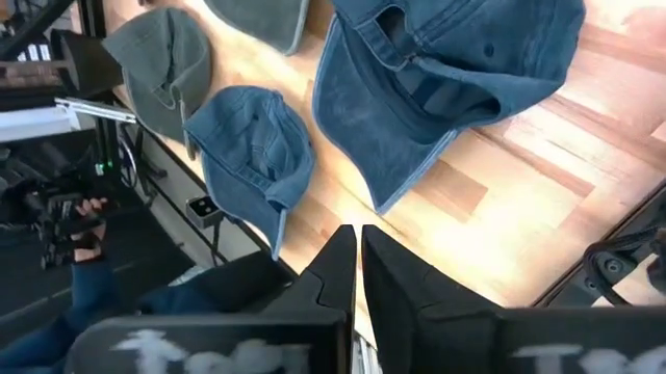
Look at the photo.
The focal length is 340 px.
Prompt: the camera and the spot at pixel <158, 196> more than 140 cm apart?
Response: Yes

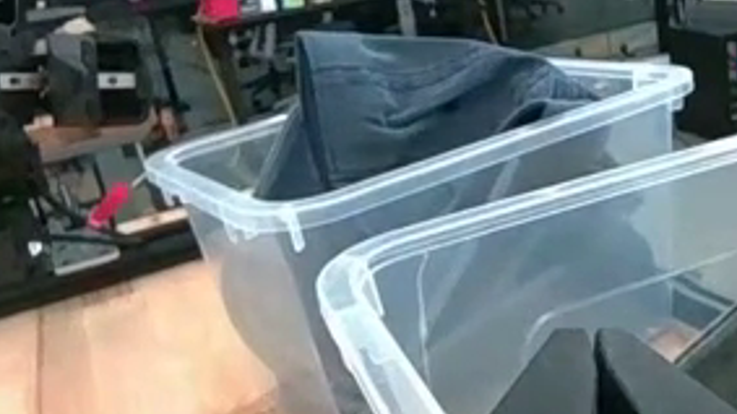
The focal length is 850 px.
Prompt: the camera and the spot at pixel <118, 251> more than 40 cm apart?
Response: Yes

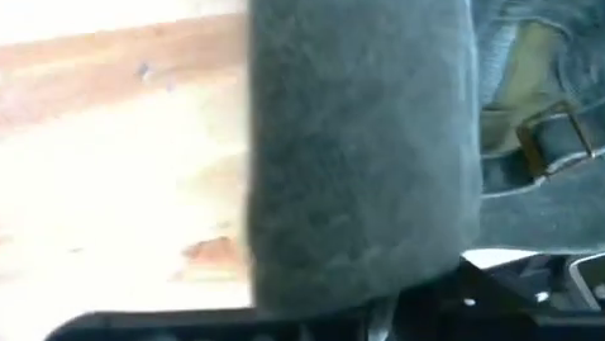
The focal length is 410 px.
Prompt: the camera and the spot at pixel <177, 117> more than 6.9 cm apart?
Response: Yes

